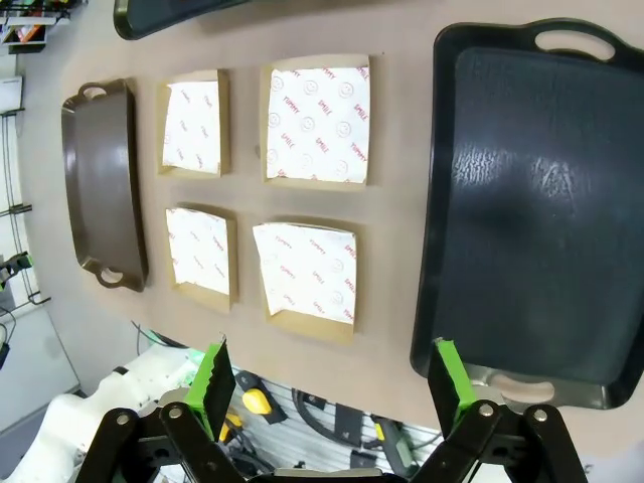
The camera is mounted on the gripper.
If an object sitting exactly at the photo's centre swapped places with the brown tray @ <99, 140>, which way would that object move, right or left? left
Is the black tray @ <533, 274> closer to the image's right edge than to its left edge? yes
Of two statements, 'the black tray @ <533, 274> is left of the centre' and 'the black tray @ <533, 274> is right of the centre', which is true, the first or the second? the second
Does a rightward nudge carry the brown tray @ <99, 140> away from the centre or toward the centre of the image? toward the centre
